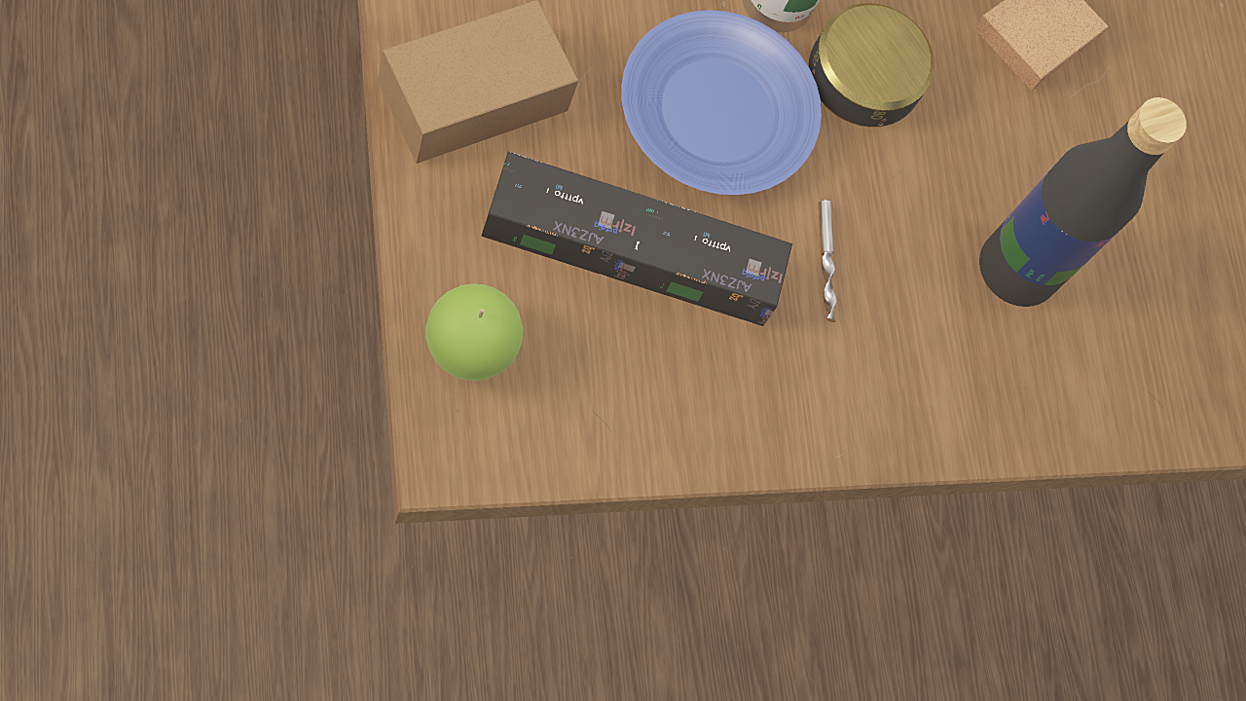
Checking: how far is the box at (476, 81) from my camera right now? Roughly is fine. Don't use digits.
One hundred thirty-four centimetres.
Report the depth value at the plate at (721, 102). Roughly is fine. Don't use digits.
One hundred forty-two centimetres.
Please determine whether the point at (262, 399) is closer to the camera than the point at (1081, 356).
No.
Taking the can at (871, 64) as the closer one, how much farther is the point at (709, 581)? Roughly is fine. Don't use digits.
Eighty-four centimetres.
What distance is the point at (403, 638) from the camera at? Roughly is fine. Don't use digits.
Two hundred sixteen centimetres.
